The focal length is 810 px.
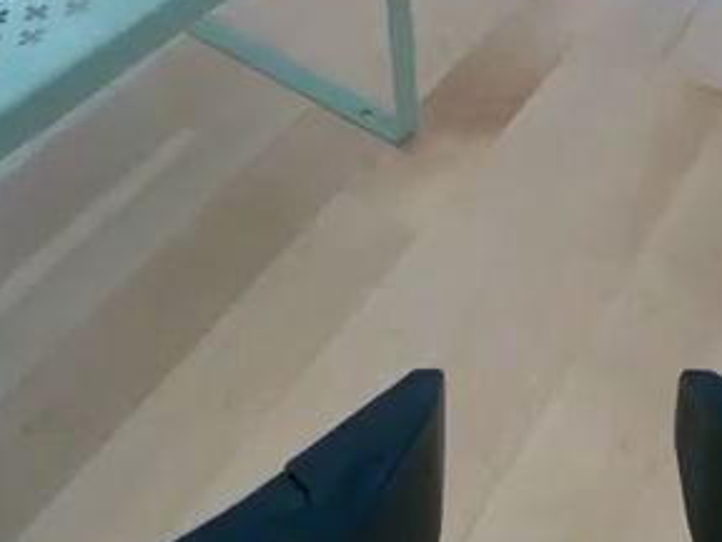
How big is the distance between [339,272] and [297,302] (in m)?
0.024

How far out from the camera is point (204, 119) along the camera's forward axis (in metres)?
0.438

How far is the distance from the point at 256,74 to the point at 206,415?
0.665 feet

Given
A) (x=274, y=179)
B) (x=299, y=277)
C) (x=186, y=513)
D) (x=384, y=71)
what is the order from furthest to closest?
(x=384, y=71), (x=274, y=179), (x=299, y=277), (x=186, y=513)

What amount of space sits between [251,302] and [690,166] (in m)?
0.227

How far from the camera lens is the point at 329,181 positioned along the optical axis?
0.406 meters

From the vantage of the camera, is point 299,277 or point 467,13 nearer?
point 299,277

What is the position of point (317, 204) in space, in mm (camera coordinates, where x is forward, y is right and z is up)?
(399, -20, 32)

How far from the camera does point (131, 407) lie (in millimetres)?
345

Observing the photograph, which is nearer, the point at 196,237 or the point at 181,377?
the point at 181,377

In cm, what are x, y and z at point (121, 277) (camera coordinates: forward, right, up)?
(38.3, -10.5, -0.3)

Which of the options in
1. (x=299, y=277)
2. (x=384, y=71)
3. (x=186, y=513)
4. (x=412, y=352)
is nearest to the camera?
(x=186, y=513)

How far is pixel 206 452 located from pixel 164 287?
0.276 ft

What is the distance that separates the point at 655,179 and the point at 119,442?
0.273 m

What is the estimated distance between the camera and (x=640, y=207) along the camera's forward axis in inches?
15.08

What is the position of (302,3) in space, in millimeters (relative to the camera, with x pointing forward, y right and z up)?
(489, -33, 158)

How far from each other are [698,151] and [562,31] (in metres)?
0.113

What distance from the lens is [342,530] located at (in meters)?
0.064

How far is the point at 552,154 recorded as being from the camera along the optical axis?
0.407 m

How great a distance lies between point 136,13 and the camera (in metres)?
0.247

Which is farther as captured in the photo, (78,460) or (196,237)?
(196,237)

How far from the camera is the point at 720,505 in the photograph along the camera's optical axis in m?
0.085

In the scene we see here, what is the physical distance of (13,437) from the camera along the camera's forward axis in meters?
0.342
